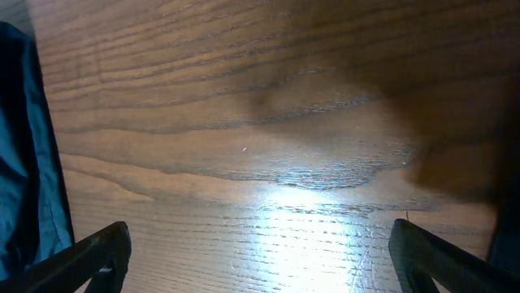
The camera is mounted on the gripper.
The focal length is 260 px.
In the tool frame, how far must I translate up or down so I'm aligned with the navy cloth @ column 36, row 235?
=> The gripper should go 0.114 m down.
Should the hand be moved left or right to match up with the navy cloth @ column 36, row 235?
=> The navy cloth @ column 36, row 235? left.
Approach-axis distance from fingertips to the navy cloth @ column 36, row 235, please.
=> Estimated 0.122 m.
